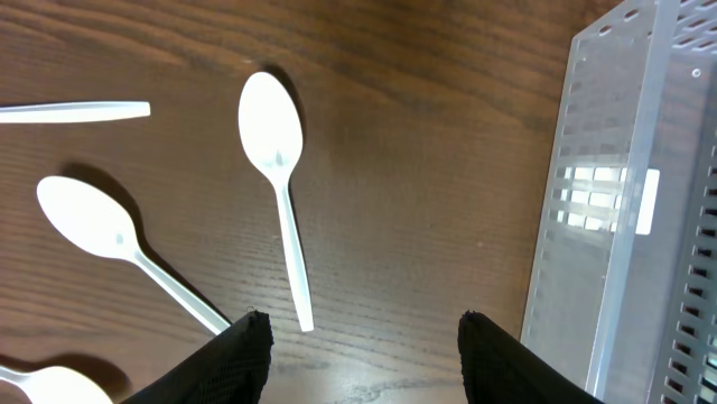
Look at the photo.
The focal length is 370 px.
Question: If the handle at (x=289, y=235) were spun around to face directly away from the white spoon at (x=53, y=385), which side of the picture would it be facing, right or left?
Answer: right

Question: Which of the white spoon at (x=53, y=385) or the handle at (x=289, y=235) would come nearer the other if slid rightward in the camera's view?
Answer: the white spoon

Question: Rotate this image 180 degrees: would the handle at (x=289, y=235) then appear lower than the white spoon at (x=53, y=385)?
Answer: yes

